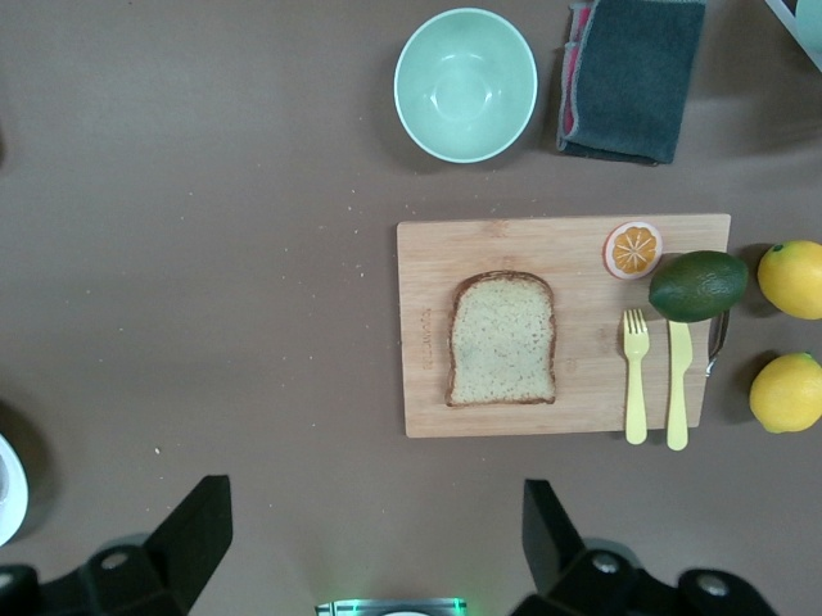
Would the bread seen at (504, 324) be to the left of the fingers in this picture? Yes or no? no
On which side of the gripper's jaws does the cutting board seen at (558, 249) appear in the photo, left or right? right
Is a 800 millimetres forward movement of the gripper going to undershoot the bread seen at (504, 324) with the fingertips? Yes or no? no
